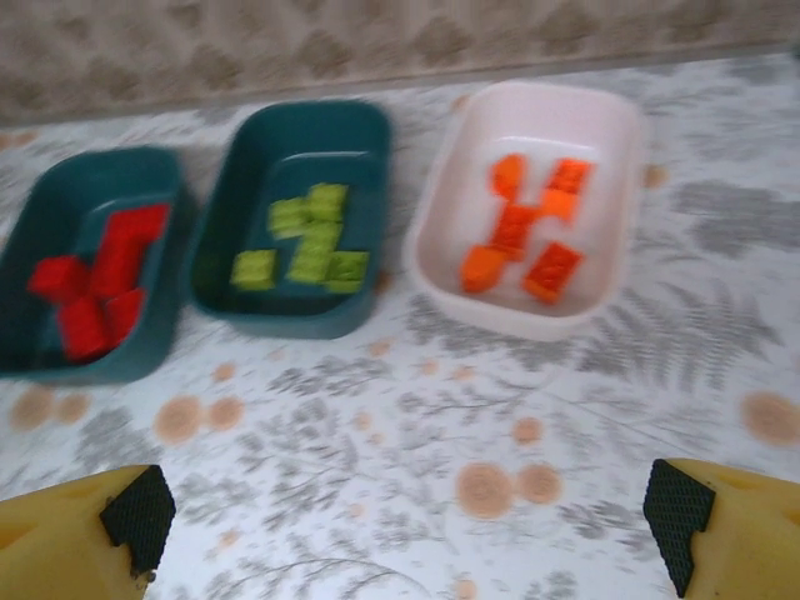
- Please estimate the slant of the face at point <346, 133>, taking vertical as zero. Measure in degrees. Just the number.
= 10
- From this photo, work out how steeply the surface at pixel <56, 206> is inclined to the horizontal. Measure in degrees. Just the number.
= 84
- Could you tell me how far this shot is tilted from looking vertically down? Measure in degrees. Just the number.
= 30
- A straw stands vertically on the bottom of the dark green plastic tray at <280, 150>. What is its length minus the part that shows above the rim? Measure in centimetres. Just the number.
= 6.2
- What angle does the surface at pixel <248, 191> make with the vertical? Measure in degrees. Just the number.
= 13
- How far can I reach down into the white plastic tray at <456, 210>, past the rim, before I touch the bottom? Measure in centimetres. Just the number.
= 6.1
